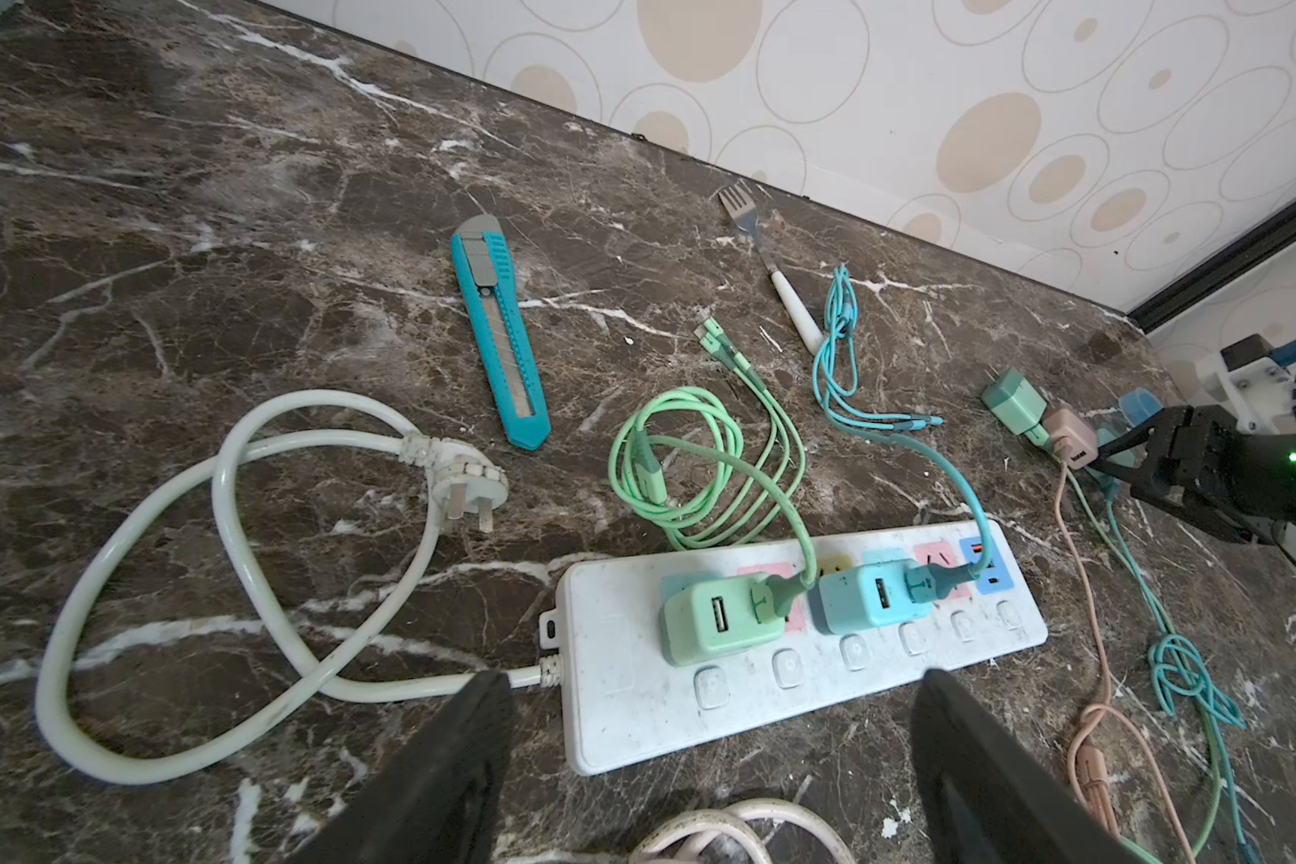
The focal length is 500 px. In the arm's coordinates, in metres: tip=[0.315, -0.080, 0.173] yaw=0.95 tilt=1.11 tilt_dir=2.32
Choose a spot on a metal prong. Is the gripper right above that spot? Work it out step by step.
Metal prong: at (458, 490)
Going straight down, the gripper lands at: (573, 750)
Error right in the picture ≈ -0.065 m
Error up in the picture ≈ 0.093 m
Picture right, in the arm's axes = (cos(yaw), sin(yaw)) = (cos(0.95), sin(0.95)) = (0.582, 0.813)
Picture up, in the arm's axes = (-sin(yaw), cos(yaw)) = (-0.813, 0.582)
Move = error right × picture right + error up × picture up = -0.065 × (0.582, 0.813) + 0.093 × (-0.813, 0.582) = (-0.113, 0.001) m
New position = tip + move = (0.315, -0.080) + (-0.113, 0.001) = (0.202, -0.079) m
Distance to move = √((-0.113)² + 0.001²) = 0.113 m
Lined up (within 0.02 m)? 0.113 ≥ 0.02, so no
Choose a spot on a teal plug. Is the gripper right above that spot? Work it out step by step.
Teal plug: at (713, 625)
Going straight down, the gripper lands at: (573, 750)
Error right in the picture ≈ 0.041 m
Error up in the picture ≈ 0.038 m
Picture right, in the arm's axes = (cos(yaw), sin(yaw)) = (cos(0.95), sin(0.95)) = (0.582, 0.813)
Picture up, in the arm's axes = (-sin(yaw), cos(yaw)) = (-0.813, 0.582)
Move = error right × picture right + error up × picture up = 0.041 × (0.582, 0.813) + 0.038 × (-0.813, 0.582) = (-0.007, 0.055) m
New position = tip + move = (0.315, -0.080) + (-0.007, 0.055) = (0.308, -0.025) m
Distance to move = √((-0.007)² + 0.055²) = 0.055 m
Lined up (within 0.02 m)? 0.055 ≥ 0.02, so no
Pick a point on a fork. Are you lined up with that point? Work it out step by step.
Fork: at (739, 202)
Going straight down, the gripper lands at: (573, 750)
Error right in the picture ≈ 0.092 m
Error up in the picture ≈ 0.392 m
Picture right, in the arm's axes = (cos(yaw), sin(yaw)) = (cos(0.95), sin(0.95)) = (0.582, 0.813)
Picture up, in the arm's axes = (-sin(yaw), cos(yaw)) = (-0.813, 0.582)
Move = error right × picture right + error up × picture up = 0.092 × (0.582, 0.813) + 0.392 × (-0.813, 0.582) = (-0.265, 0.303) m
New position = tip + move = (0.315, -0.080) + (-0.265, 0.303) = (0.050, 0.223) m
Distance to move = √((-0.265)² + 0.303²) = 0.403 m
Lined up (within 0.02 m)? 0.403 ≥ 0.02, so no
